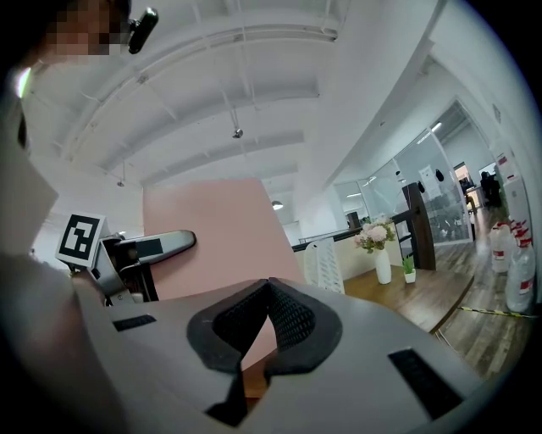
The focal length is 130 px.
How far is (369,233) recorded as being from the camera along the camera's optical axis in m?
0.507

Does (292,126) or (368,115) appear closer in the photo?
(368,115)

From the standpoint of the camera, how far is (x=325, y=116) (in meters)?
1.978

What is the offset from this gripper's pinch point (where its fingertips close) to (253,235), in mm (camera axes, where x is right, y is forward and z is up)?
(-21, 106, 20)

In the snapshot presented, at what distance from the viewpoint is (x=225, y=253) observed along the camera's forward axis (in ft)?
0.593

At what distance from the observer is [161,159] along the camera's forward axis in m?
2.660

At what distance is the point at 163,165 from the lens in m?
2.868

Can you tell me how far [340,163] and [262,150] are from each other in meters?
2.198

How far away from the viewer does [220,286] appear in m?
0.154

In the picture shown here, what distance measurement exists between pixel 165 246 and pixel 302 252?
75.7 cm

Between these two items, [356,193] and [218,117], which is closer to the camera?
[218,117]

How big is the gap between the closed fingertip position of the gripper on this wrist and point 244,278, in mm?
79

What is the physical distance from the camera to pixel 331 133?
2.009 meters

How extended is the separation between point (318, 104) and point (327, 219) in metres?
2.956

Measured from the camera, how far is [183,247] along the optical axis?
0.149 meters

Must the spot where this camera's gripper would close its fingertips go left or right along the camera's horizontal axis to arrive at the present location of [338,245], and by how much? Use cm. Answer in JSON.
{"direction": "right", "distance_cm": 45.3}

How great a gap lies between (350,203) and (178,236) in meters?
4.347

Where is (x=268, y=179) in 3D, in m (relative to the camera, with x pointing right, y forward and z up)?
(-0.046, 4.782, 1.381)

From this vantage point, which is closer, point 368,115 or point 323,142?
point 368,115

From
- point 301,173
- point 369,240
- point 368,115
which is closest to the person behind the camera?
point 369,240

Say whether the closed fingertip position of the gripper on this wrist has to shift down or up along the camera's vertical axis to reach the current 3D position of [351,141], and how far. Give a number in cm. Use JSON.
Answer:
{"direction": "up", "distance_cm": 117.4}

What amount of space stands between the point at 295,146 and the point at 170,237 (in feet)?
13.143

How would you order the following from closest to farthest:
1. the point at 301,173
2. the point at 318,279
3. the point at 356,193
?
the point at 318,279 < the point at 356,193 < the point at 301,173

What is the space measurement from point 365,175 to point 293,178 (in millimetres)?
2654

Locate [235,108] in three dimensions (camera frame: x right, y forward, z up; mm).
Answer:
(-644, 1911, 1959)

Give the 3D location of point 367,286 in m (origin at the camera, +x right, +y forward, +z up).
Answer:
(0.497, 0.507, -0.359)

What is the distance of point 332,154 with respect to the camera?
222.3cm
